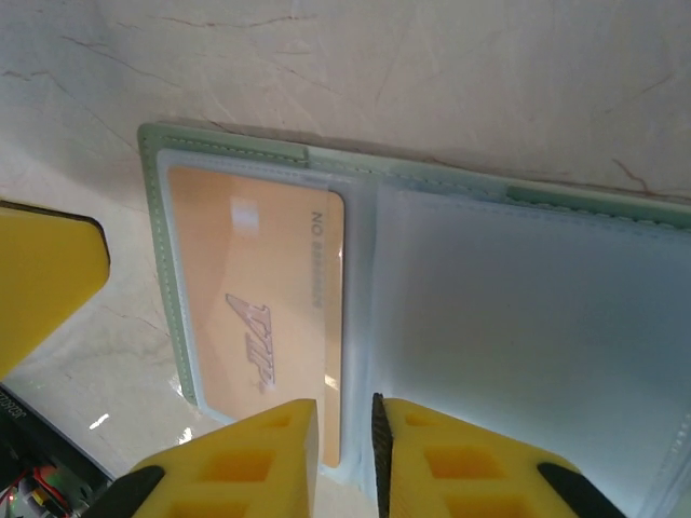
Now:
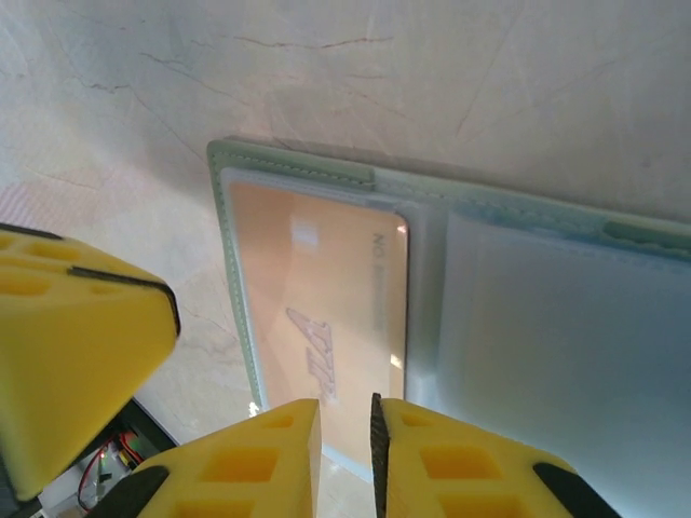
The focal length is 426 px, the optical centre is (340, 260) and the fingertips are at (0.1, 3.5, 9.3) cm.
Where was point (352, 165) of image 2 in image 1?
[286, 144]
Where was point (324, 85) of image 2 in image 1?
[253, 63]
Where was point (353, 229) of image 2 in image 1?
[292, 207]
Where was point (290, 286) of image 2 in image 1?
[230, 270]
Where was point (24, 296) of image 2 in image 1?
out of view
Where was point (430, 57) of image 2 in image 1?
[349, 32]
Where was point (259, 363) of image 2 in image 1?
[195, 355]
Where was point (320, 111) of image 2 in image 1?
[249, 88]
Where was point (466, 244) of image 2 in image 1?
[395, 216]
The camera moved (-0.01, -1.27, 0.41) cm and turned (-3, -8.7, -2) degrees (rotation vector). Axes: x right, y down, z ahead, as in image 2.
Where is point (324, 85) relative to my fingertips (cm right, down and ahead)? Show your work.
In image 1: (253, 63)
Lens distortion: small
Corrected for the turn = (253, 63) rotated by (3, 8.7, 2) degrees = (325, 37)
Parallax in y = 37 - 85 = -48 px
Pixels from centre = 37 - 260 = -223 px
Depth = (focal length × move down - pixels from centre × move ahead) / parallax = (426 × (-1.27) - (-223) × 0.41) / (-48) = (-541.02 - (-91.43)) / (-48) = -449.59 / (-48) = 9.4 cm
Right of the camera = (x - centre x) × depth / focal length = (324 - 340) × 9.4 / 426 = -0.4 cm
Down from the camera = (y - centre y) × depth / focal length = (85 - 260) × 9.4 / 426 = -3.9 cm
From the fingertips = (right, down, depth) - fingertips = (-0.4, -3.9, 9.4) - (0.1, 3.5, 9.3) = (-0.5, -7.4, 0.1) cm
Between the fingers? no
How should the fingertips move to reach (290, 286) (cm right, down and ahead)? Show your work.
In image 1: (230, 270)
Lens distortion: small
Corrected for the turn = (230, 270) rotated by (3, 8.7, 2) degrees = (297, 245)
Parallax in y = 245 - 286 = -41 px
Pixels from centre = 245 - 260 = -15 px
Depth = (focal length × move down - pixels from centre × move ahead) / parallax = (426 × (-1.27) - (-15) × 0.41) / (-41) = (-541.02 - (-6.15)) / (-41) = -534.87 / (-41) = 13.0 cm
Right of the camera = (x - centre x) × depth / focal length = (290 - 340) × 13.0 / 426 = -1.5 cm
Down from the camera = (y - centre y) × depth / focal length = (286 - 260) × 13.0 / 426 = 0.8 cm
From the fingertips = (right, down, depth) - fingertips = (-1.5, 0.8, 13.0) - (0.1, 3.5, 9.3) = (-1.6, -2.7, 3.7) cm
Between the fingers? no
